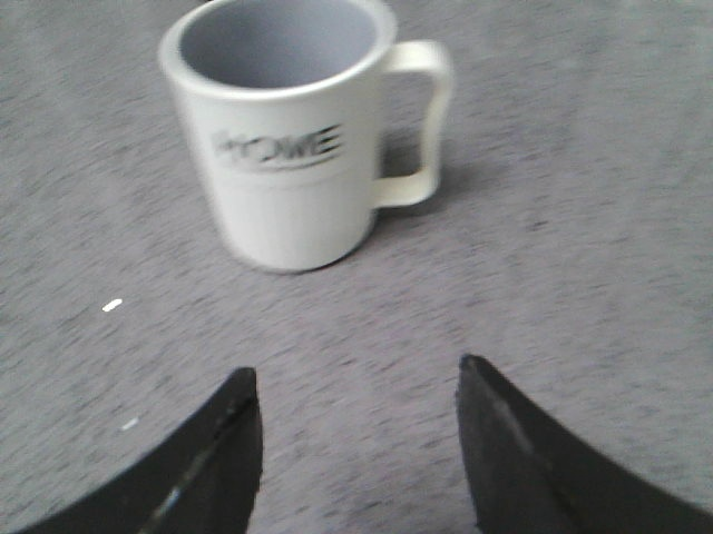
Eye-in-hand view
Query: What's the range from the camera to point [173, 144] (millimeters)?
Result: 319 millimeters from the camera.
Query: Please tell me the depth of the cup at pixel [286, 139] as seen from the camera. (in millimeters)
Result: 193 millimeters.
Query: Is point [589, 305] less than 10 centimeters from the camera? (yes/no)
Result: No.
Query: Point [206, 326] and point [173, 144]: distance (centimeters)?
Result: They're about 13.3 centimeters apart.
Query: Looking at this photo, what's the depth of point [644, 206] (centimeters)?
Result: 27.5 centimeters, roughly.
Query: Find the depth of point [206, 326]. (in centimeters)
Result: That's 23.6 centimeters.
